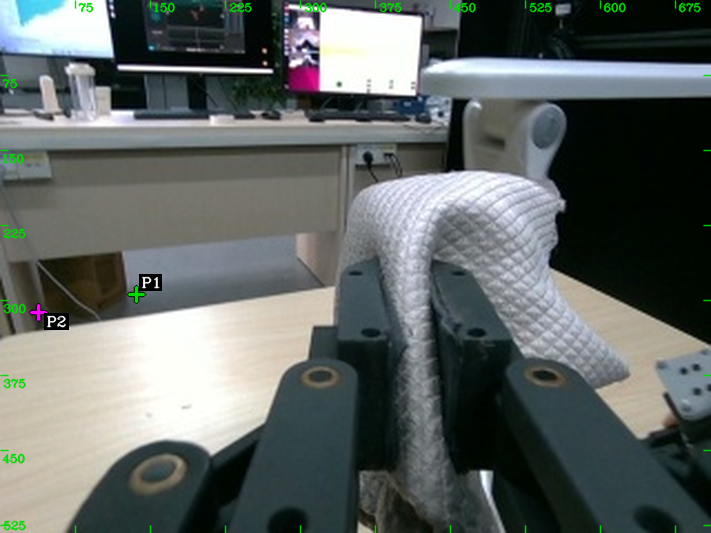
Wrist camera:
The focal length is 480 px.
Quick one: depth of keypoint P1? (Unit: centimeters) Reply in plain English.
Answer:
213.7cm or so.
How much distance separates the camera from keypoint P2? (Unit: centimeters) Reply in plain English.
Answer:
Its depth is about 185.8cm.
